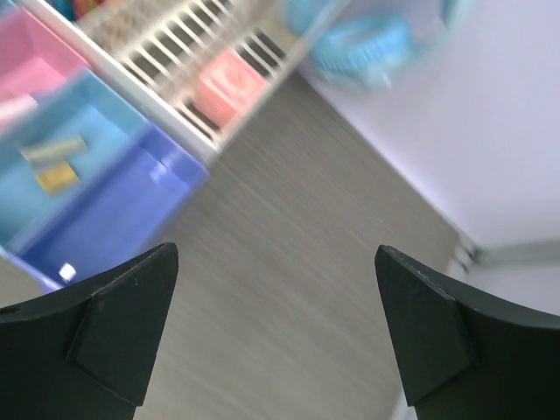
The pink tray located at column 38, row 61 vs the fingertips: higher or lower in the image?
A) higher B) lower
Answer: A
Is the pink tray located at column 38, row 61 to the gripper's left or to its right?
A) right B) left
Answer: B
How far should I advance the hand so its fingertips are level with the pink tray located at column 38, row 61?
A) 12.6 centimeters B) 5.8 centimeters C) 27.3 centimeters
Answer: C
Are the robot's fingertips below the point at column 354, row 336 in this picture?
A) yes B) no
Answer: B
